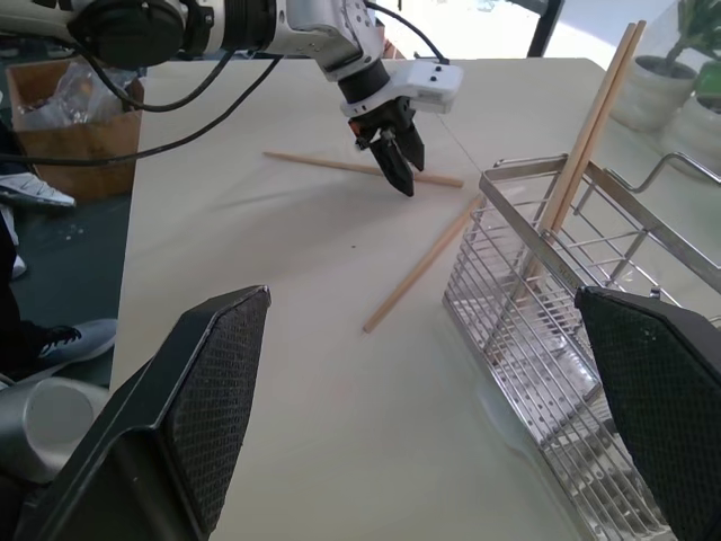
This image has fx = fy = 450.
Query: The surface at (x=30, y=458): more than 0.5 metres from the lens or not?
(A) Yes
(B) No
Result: (B) No
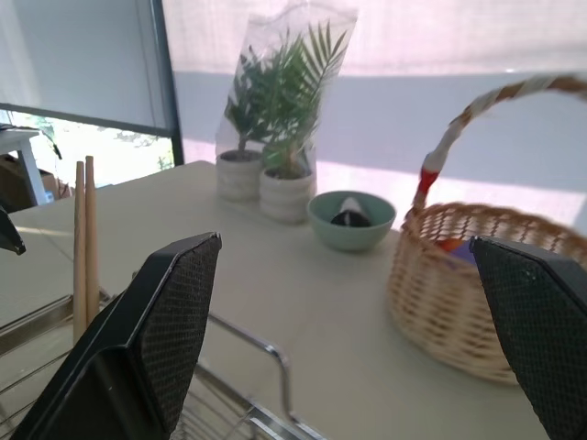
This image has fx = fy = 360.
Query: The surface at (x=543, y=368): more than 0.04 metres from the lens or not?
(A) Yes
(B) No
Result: (A) Yes
